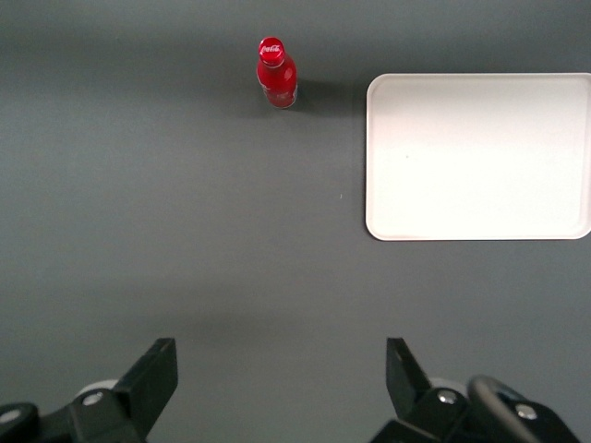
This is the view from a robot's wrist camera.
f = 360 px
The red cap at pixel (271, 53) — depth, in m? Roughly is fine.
around 0.39 meters
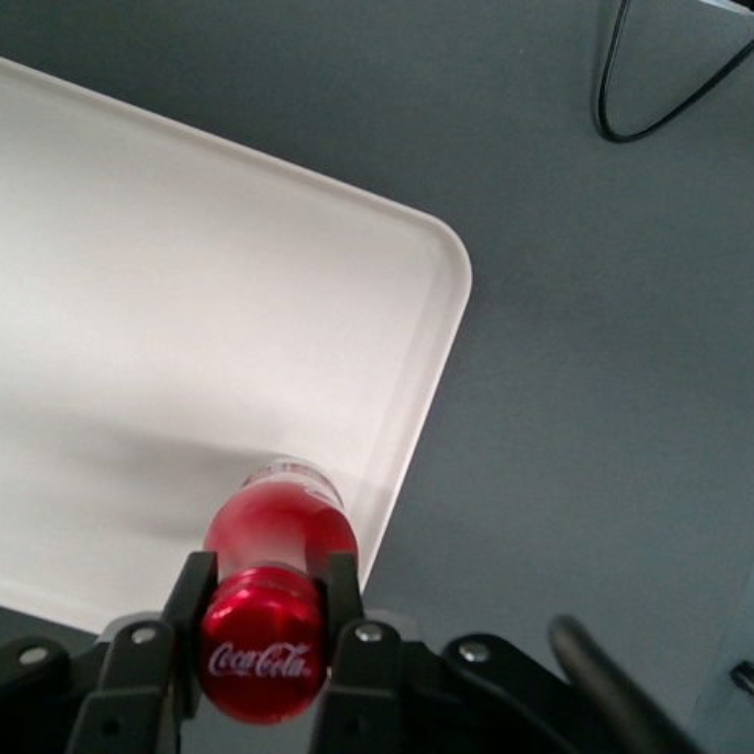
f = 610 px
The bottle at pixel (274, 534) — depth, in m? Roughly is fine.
around 0.16 meters
